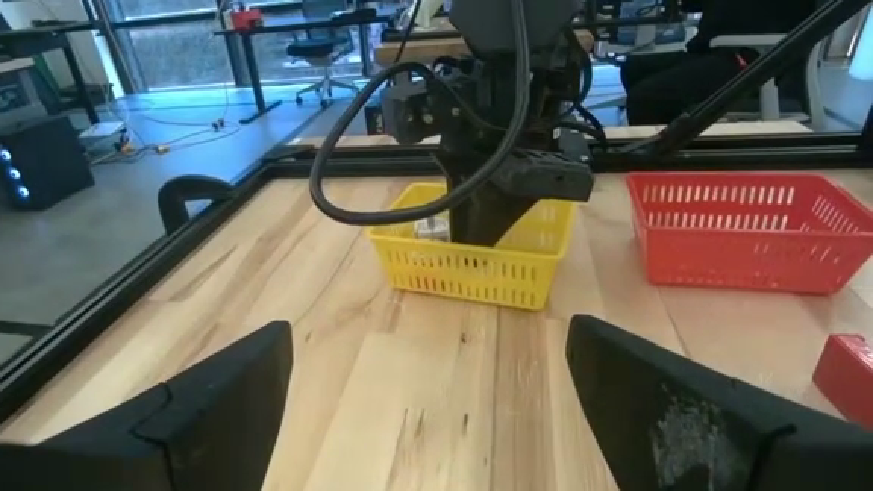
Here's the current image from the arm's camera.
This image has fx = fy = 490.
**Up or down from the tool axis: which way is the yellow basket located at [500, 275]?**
down

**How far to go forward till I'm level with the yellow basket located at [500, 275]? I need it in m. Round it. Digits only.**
0.24

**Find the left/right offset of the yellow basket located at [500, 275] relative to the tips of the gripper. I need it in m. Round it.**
0.07 to the right

